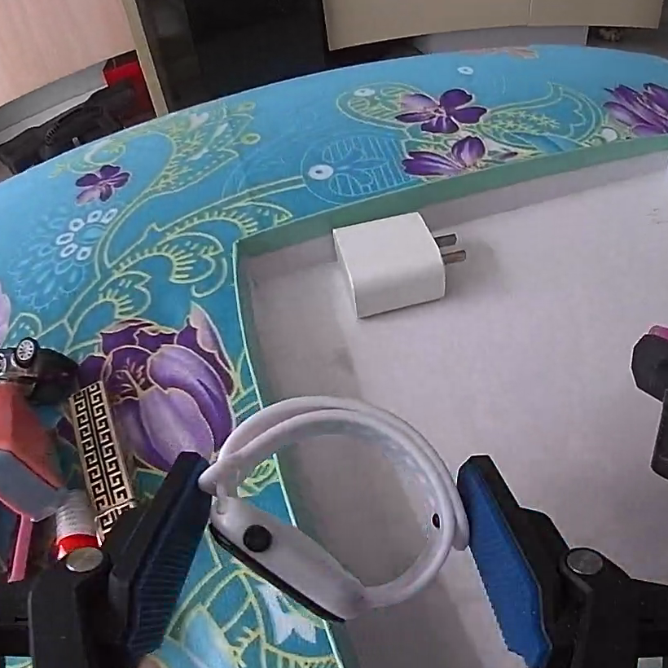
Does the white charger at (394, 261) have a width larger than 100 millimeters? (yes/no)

No.

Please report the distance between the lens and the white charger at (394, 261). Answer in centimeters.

I'd estimate 21.1 centimeters.

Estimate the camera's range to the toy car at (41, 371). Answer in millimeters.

It's 202 millimeters away.

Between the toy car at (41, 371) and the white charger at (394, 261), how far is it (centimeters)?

Around 16.7 centimeters, point to point.

